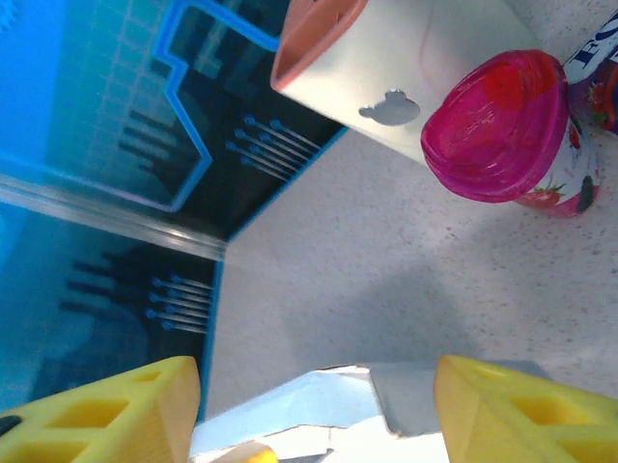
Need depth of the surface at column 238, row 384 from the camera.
Measured from the camera, the surface at column 238, row 384 is 655 mm away.
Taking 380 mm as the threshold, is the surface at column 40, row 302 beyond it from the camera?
yes
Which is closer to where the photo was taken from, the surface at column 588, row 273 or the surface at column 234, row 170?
Between the surface at column 588, row 273 and the surface at column 234, row 170, the one more in the foreground is the surface at column 588, row 273.
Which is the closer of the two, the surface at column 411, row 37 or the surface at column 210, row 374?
Weighing the surface at column 411, row 37 against the surface at column 210, row 374 for camera distance, the nearer is the surface at column 411, row 37.
